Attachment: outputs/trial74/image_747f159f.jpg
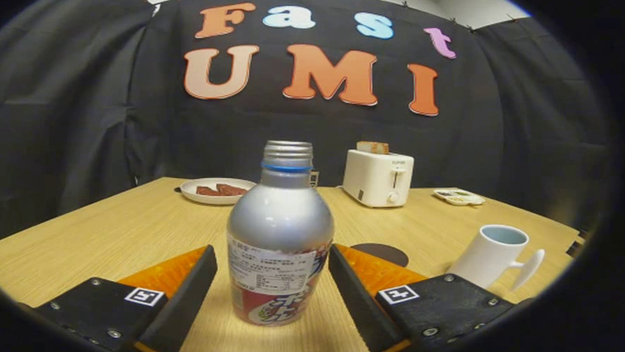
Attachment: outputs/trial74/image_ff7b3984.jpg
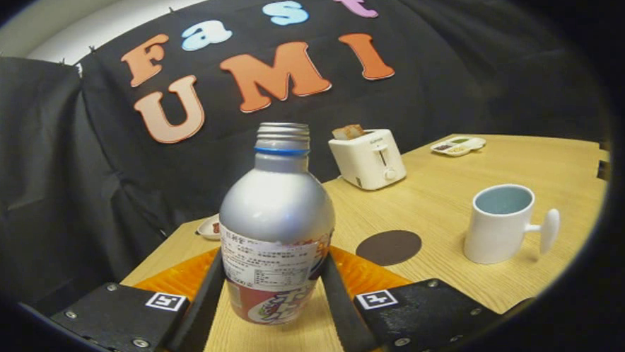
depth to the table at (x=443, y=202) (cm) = 38.6
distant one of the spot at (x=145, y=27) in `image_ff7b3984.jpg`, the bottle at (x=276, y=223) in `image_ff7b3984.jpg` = spot at (x=145, y=27) in `image_ff7b3984.jpg`
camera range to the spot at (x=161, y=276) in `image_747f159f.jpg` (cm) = 9.1
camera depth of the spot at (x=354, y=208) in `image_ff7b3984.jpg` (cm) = 52.5
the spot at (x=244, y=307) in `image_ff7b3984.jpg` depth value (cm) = 12.0
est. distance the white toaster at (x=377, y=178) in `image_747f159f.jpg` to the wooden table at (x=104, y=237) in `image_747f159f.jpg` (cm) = 59.2
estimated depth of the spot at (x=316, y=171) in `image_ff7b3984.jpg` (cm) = 89.5
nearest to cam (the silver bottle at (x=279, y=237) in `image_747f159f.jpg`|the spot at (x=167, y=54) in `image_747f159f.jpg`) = silver bottle at (x=279, y=237) in `image_747f159f.jpg`
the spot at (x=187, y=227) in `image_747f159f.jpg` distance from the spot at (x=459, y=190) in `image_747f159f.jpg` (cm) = 87.3
